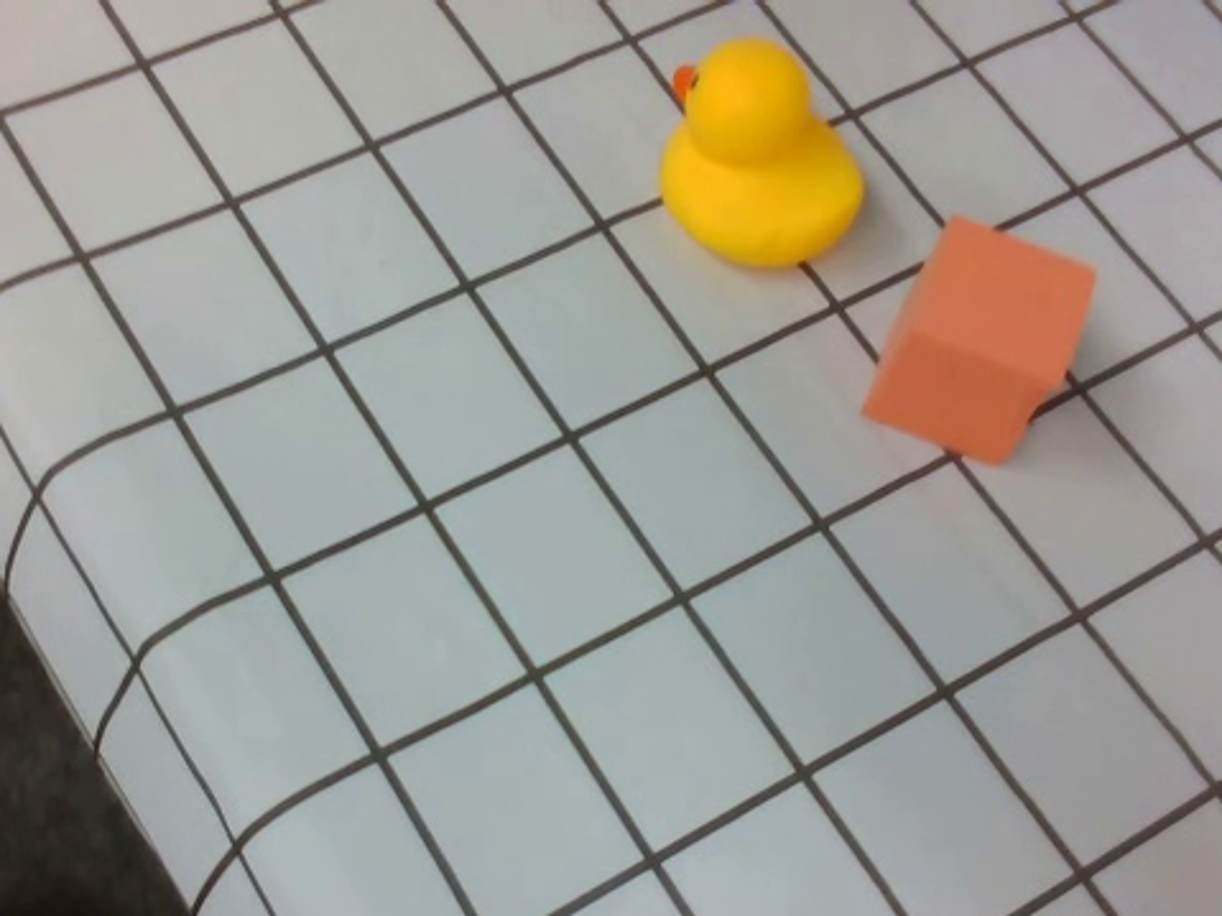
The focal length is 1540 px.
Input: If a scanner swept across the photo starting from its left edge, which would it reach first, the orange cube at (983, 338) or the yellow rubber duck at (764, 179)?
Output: The yellow rubber duck
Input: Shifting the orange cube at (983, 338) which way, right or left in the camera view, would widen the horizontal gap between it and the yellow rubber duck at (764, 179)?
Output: Right
